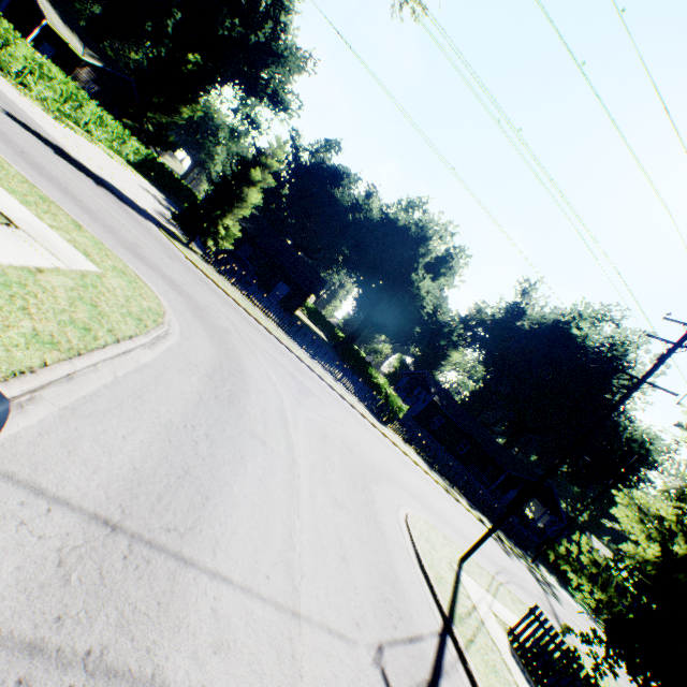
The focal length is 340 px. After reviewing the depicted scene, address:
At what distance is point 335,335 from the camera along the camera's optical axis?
59.5m

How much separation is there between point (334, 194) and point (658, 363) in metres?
50.3

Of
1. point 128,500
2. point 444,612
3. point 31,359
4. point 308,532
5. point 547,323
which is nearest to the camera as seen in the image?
point 128,500

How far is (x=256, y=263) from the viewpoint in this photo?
34281 millimetres

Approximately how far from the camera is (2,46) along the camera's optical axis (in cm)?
1986

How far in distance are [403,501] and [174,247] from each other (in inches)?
652

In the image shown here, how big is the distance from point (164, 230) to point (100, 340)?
16.3 metres

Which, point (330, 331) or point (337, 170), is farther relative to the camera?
point (330, 331)

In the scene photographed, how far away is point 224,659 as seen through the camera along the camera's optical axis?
11.0 ft

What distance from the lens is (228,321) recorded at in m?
14.3

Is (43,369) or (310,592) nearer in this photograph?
(43,369)

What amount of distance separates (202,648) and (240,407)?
17.8ft

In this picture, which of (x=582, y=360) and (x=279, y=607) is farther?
(x=582, y=360)

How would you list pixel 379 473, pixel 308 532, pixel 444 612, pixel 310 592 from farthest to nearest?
pixel 379 473 → pixel 444 612 → pixel 308 532 → pixel 310 592

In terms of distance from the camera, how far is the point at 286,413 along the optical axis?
10.5m

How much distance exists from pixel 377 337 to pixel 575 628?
60646mm

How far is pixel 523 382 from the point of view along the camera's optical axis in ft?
197

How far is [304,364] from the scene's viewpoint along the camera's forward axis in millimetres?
20344

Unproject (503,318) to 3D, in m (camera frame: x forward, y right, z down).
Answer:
(65.88, 30.78, -4.84)

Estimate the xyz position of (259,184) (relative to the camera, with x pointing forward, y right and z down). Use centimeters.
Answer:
(2223, -545, -1032)

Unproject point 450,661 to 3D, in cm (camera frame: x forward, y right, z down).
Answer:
(648, 202, 601)

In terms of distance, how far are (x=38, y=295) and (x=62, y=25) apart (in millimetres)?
39393

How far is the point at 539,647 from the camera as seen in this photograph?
355 inches
